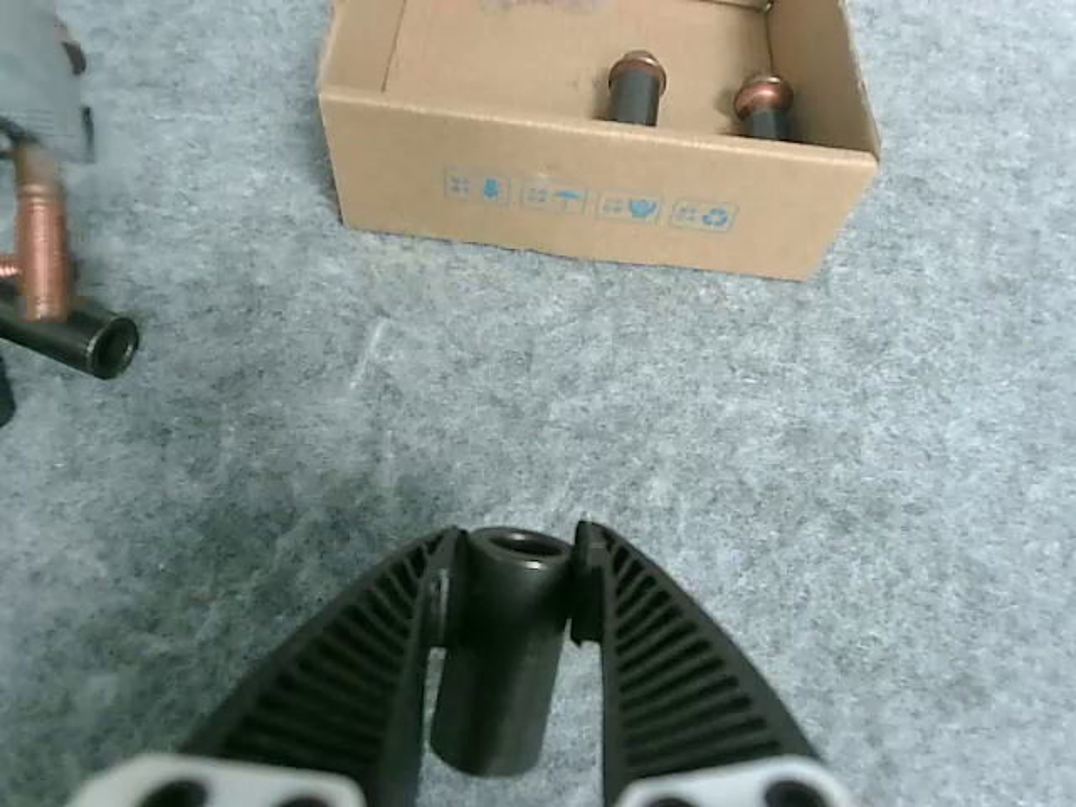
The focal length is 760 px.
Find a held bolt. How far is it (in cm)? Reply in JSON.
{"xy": [39, 236], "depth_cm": 16.9}
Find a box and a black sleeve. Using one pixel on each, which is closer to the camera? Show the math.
Box: at (590, 209), depth ~ 22.6 cm
Black sleeve: at (501, 664), depth ~ 12.1 cm
Comparison: 12.1 < 22.6
Answer: black sleeve
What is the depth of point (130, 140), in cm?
24.9
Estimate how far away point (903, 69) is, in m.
0.318
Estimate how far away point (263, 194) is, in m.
0.244
